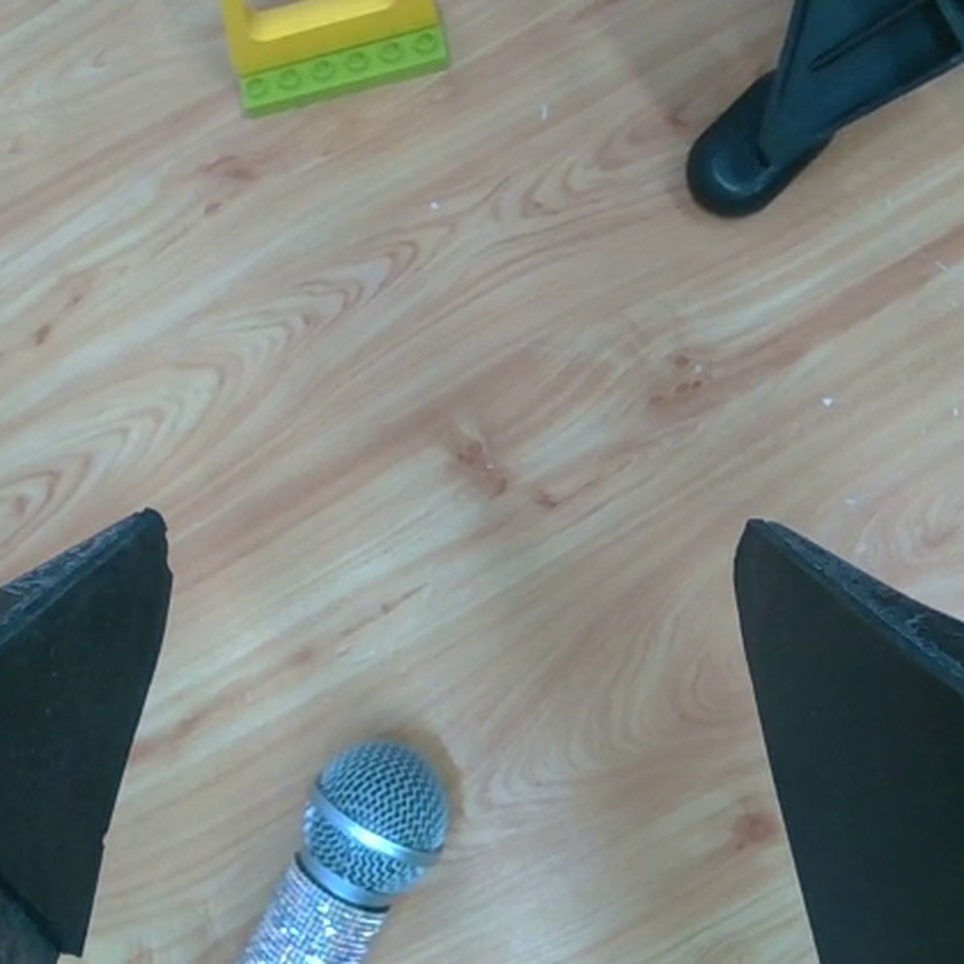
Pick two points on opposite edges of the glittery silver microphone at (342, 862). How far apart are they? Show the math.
Real size ≈ 3.7 cm
Edges: (304, 846), (406, 890)
Apparent size = √((406 − 304)² + (890 − 846)²) = 111 px
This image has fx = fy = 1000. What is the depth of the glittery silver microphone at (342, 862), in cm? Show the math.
Depth = focal length × real size ÷ apparent size = 1000 × 3.7 ÷ 111 = 33.3 cm
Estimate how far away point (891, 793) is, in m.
0.097
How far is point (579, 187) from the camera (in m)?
0.427
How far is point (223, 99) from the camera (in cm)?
46.7
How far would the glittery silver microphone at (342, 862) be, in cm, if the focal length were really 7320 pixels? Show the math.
Depth = focal length × real size ÷ apparent size = 7320 × 3.7 ÷ 111 = 244.0 cm
